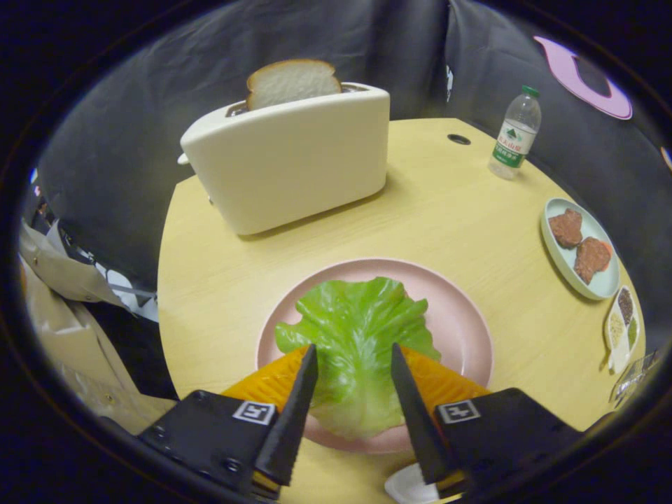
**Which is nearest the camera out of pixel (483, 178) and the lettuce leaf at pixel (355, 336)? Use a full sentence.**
Of pixel (483, 178) and the lettuce leaf at pixel (355, 336), nearest the camera position is the lettuce leaf at pixel (355, 336).

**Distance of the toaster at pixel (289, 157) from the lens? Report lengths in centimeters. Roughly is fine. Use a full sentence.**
In this image, the depth of the toaster at pixel (289, 157) is roughly 20 cm.

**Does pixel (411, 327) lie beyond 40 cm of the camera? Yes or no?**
No.

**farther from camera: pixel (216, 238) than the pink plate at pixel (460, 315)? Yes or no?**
Yes.

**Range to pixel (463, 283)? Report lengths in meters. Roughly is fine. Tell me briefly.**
The camera sees pixel (463, 283) at a depth of 0.23 m.

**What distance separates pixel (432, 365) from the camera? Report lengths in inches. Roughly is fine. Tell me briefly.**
Pixel (432, 365) appears at a camera distance of 4 in.

